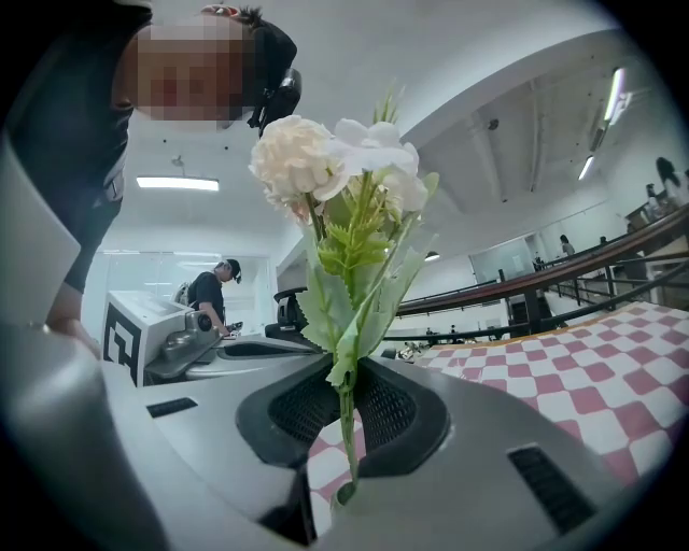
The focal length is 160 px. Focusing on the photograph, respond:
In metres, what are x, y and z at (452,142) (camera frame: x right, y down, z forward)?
(1.779, -2.184, 1.971)

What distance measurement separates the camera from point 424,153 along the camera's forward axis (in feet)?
7.342

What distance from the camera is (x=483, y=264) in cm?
487.8

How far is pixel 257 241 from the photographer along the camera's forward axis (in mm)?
3262

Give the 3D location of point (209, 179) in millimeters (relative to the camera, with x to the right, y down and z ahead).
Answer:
(-1876, -1307, 1665)

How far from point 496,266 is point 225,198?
26.126 feet

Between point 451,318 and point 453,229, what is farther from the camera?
point 451,318

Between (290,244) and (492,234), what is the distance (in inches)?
226.41

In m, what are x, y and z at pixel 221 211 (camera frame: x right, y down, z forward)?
(-2.580, -1.297, 2.780)

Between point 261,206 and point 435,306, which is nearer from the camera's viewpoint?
point 435,306

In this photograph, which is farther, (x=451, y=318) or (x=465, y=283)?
(x=451, y=318)

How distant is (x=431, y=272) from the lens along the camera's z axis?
5.979m

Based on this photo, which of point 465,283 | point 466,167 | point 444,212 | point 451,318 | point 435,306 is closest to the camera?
point 435,306

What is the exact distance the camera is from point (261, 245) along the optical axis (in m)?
3.289

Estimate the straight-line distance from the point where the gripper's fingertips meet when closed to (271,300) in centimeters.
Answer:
355.1

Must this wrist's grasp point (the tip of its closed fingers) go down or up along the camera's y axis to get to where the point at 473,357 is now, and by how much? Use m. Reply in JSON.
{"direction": "down", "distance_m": 0.255}

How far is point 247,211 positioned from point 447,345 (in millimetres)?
3873

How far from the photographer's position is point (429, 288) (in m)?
6.065

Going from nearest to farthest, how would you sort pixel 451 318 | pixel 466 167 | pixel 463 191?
1. pixel 466 167
2. pixel 463 191
3. pixel 451 318

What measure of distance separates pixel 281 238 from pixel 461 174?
13.488ft

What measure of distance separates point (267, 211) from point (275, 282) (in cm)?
155.2

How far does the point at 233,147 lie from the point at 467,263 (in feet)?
23.247

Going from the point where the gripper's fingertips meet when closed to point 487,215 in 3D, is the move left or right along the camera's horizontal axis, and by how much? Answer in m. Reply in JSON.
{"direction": "right", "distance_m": 4.212}

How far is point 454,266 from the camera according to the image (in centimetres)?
535.8

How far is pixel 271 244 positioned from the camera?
3.414 m

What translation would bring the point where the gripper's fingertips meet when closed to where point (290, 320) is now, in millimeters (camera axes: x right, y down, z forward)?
(-238, 152, 580)

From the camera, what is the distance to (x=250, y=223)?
3.193 metres
